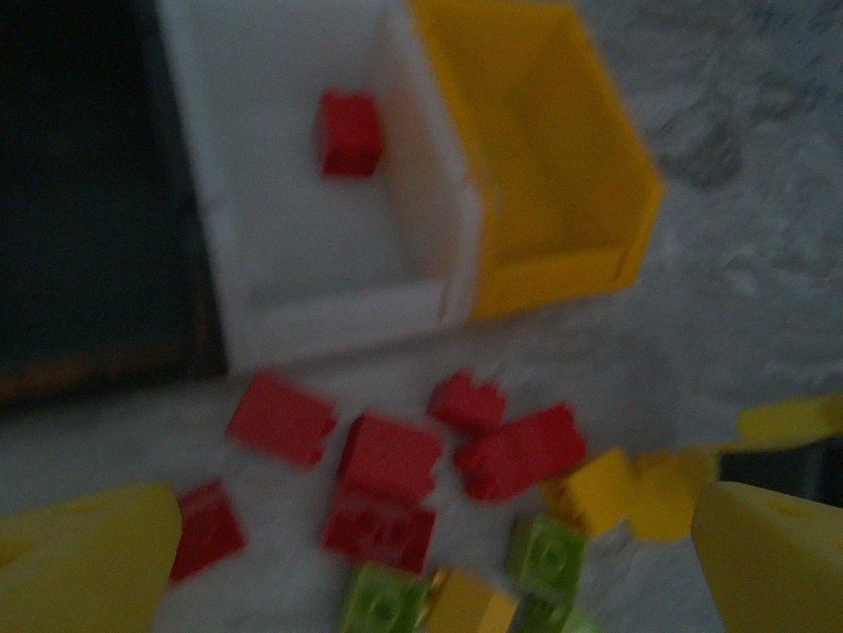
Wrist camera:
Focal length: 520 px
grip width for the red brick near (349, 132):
3.6 cm
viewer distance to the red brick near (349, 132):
28.9 cm
